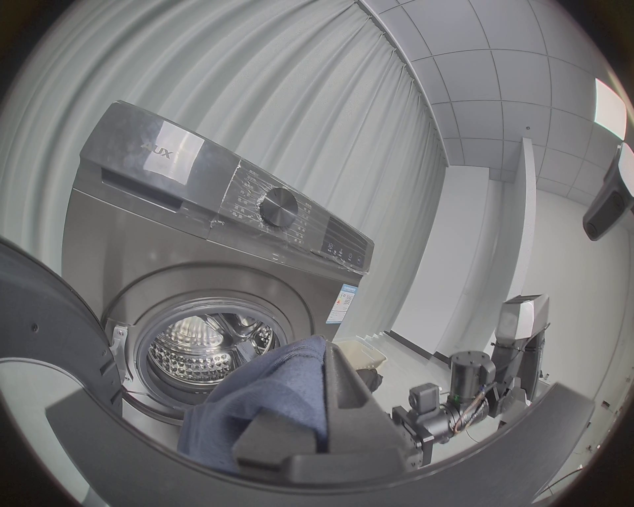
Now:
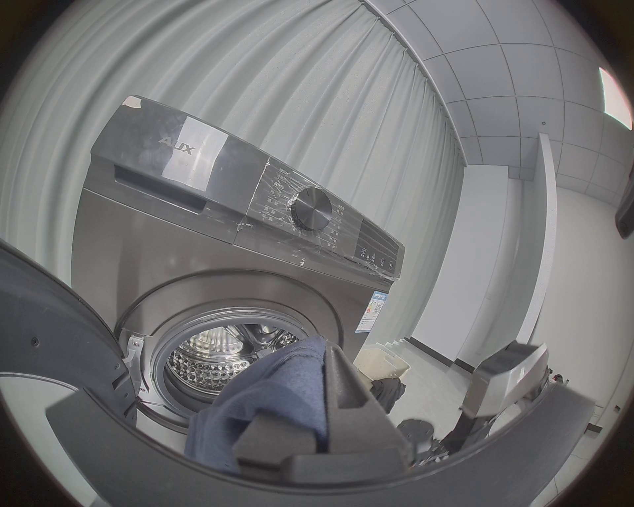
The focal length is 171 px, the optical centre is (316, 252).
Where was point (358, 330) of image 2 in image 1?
[328, 321]
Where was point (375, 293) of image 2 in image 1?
[344, 286]
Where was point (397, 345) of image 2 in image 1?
[377, 338]
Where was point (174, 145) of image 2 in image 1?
[154, 150]
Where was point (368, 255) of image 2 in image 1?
[335, 250]
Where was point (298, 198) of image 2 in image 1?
[266, 197]
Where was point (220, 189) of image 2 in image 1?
[195, 189]
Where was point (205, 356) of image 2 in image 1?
[186, 349]
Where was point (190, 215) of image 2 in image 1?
[168, 213]
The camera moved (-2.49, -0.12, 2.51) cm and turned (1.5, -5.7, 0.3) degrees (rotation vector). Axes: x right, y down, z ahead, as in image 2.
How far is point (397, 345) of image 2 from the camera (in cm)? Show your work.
In image 1: (377, 338)
Lens distortion: too large to triangulate
Estimated depth ≈ 188.6 cm
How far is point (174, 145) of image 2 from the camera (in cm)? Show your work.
In image 1: (154, 150)
Lens distortion: too large to triangulate
Estimated depth ≈ 13.5 cm
